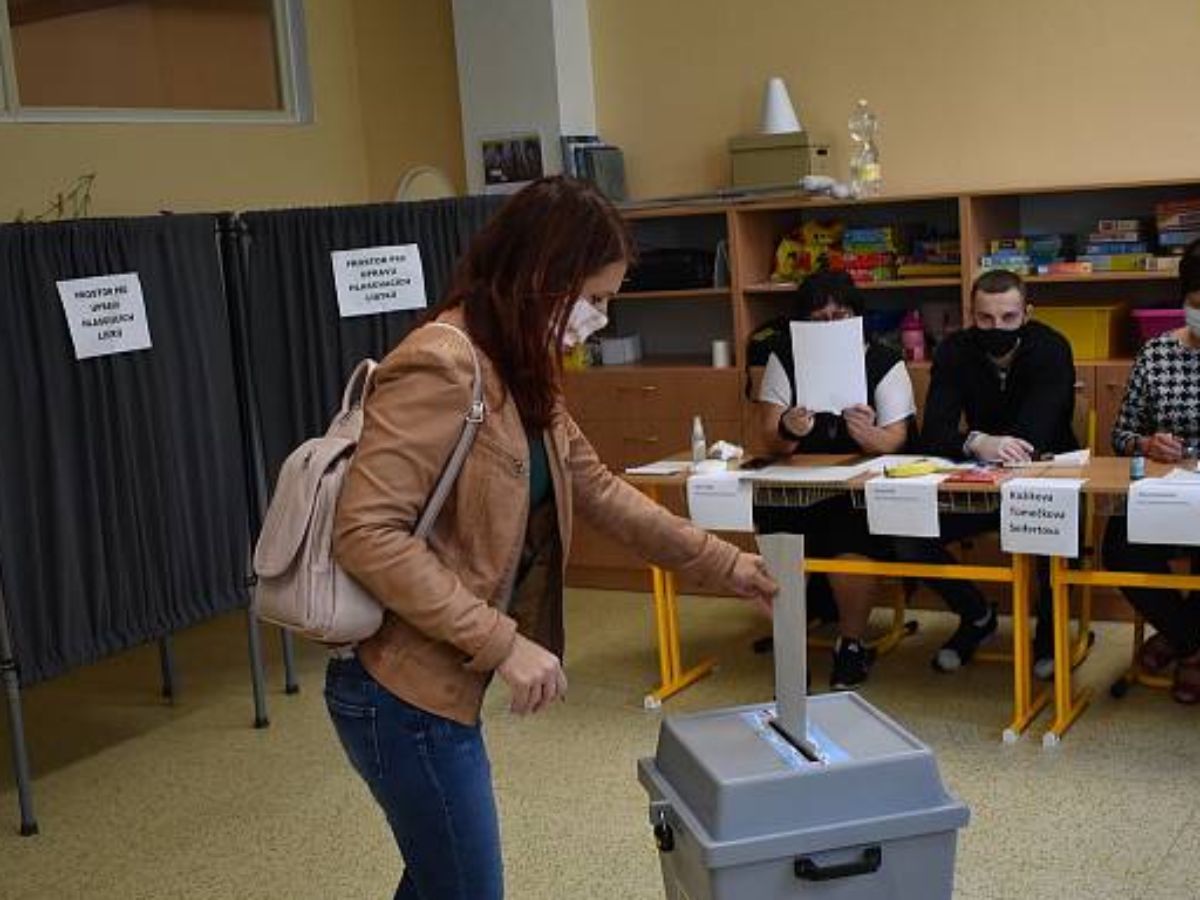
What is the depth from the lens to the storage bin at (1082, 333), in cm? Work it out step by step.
Edges: (1035, 316), (1127, 317)
Real size across the line of sight ≈ 29.4 cm
Apparent size = sqrt((1127 - 1035)^2 + (317 - 316)^2) = 92 px
Focal length ≈ 1700 px
Depth = focal length * real size / apparent size = 1700 * 29.4 / 92 = 543.3 cm
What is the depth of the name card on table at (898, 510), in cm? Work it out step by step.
Edges: (865, 506), (939, 506)
Real size across the line of sight ≈ 19.1 cm
Apparent size = 939 - 865 = 74 px
Depth = focal length * real size / apparent size = 1700 * 19.1 / 74 = 438.8 cm
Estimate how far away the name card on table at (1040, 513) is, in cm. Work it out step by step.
Edges: (999, 517), (1079, 517)
Real size across the line of sight ≈ 19.8 cm
Apparent size = 1079 - 999 = 80 px
Depth = focal length * real size / apparent size = 1700 * 19.8 / 80 = 420.8 cm
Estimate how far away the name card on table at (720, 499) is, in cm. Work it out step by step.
Edges: (686, 502), (753, 502)
Real size across the line of sight ≈ 18.2 cm
Apparent size = 753 - 686 = 67 px
Depth = focal length * real size / apparent size = 1700 * 18.2 / 67 = 461.8 cm
